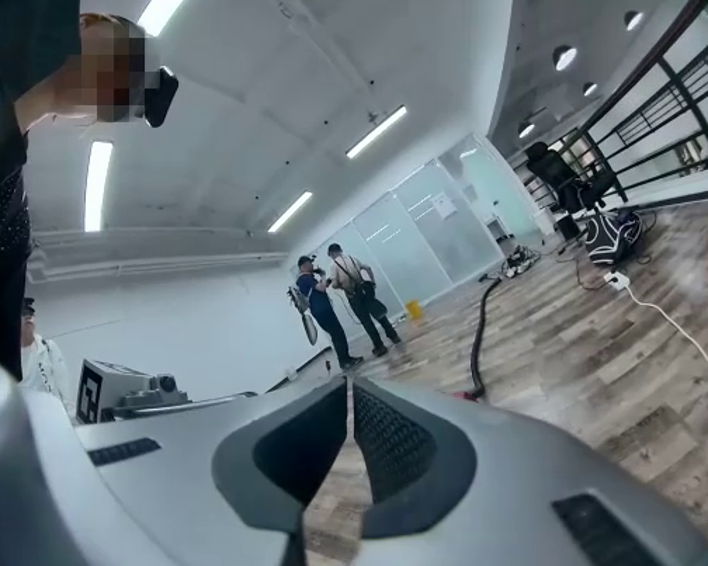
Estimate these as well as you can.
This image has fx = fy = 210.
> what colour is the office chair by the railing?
The office chair is black.
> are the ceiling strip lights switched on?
Yes, they're on.
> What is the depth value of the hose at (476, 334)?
I'd estimate 5.0 ft.
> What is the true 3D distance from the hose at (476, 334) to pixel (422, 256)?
About 9.5 ft apart.
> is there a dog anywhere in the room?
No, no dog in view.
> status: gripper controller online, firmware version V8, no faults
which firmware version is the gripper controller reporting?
The gripper controller is reporting firmware version V8.
